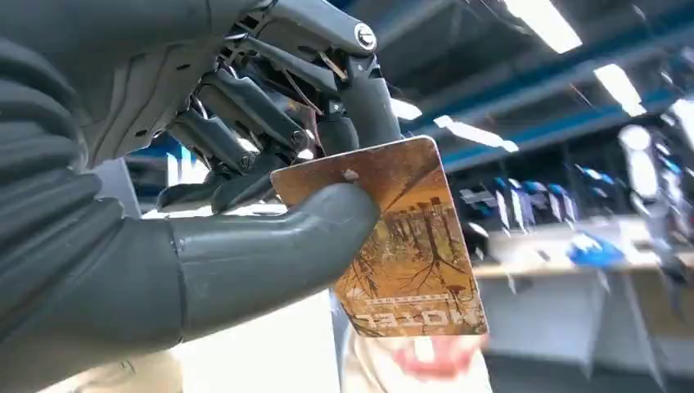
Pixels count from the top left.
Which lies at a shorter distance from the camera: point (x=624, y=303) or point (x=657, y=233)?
point (x=657, y=233)
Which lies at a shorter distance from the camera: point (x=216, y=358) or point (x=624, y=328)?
point (x=216, y=358)
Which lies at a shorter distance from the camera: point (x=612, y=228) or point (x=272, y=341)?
point (x=272, y=341)
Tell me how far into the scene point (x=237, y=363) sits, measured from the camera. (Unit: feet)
1.3
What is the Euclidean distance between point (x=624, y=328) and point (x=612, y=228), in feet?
1.8
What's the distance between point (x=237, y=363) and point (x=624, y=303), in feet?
7.4
